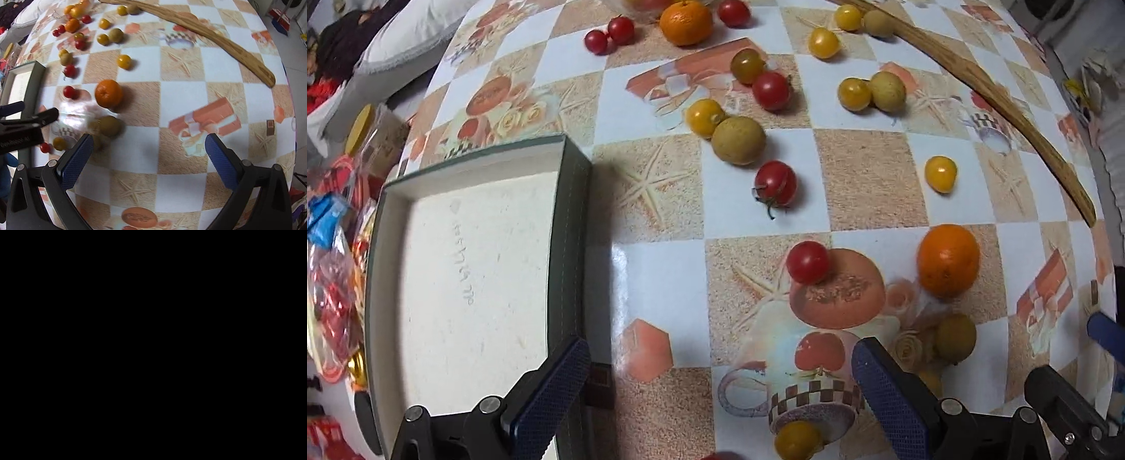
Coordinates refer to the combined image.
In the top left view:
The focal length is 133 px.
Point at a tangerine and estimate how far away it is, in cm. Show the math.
Position in the image: (108, 93)
Edges: (101, 80), (115, 107)
Apparent size = √((115 − 101)² + (107 − 80)²) = 30 px
Physical size ≈ 3.9 cm
Distance from the camera = focal length × physical size ÷ apparent size = 133 × 3.9 ÷ 30 = 17.3 cm
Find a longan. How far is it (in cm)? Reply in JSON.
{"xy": [110, 125], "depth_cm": 15.9}
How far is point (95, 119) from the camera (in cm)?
18.4
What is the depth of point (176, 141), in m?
0.161
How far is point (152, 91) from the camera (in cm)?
18.5
